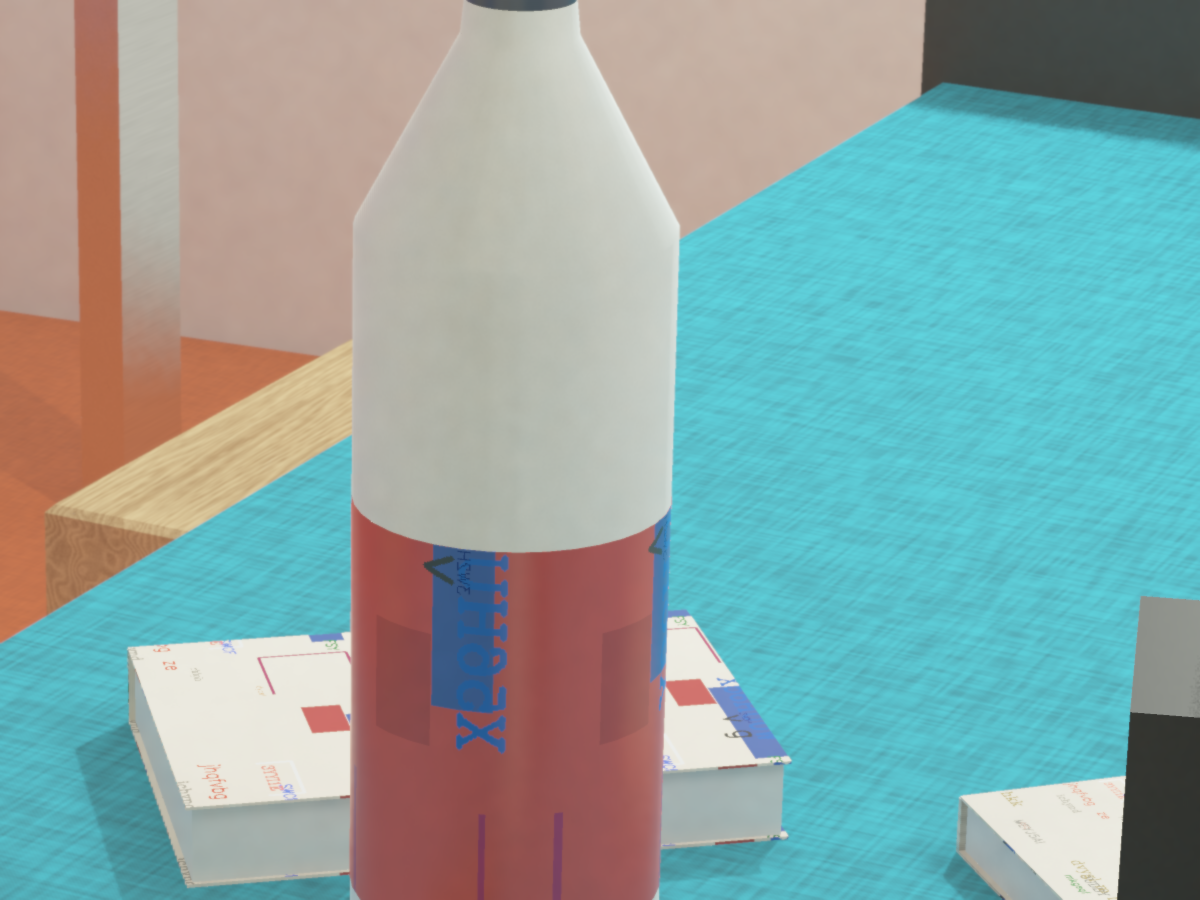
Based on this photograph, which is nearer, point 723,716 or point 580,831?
point 580,831

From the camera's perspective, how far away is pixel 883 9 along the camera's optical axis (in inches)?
142.12

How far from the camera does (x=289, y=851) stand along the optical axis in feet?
4.33

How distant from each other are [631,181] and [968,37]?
3.597ft

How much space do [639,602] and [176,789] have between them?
0.22 meters

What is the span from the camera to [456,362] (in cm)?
113.8

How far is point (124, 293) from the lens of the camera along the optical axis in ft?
11.21

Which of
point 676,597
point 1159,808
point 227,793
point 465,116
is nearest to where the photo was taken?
point 1159,808

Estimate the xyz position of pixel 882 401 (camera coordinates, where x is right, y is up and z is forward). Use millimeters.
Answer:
(114, 20, 1755)

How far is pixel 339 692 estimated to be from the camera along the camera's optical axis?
139.0 centimetres

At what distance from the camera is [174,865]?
1327 millimetres

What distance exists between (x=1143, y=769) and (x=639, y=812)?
0.47 metres

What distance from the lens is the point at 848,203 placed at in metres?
2.02

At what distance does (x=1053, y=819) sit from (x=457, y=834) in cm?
23.0

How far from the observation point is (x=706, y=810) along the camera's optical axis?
1.35 m

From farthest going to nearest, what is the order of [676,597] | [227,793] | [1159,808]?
[676,597]
[227,793]
[1159,808]

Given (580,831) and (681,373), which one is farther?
(681,373)

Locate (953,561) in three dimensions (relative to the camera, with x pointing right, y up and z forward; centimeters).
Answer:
(12.9, -4.1, 158.7)

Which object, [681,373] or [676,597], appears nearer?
[676,597]

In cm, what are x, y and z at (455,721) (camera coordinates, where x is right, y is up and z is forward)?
(-3.9, -7.3, 117.2)

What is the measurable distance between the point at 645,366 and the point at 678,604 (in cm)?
39.4

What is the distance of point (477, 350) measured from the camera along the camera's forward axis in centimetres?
113.5

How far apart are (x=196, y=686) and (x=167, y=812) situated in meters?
0.05
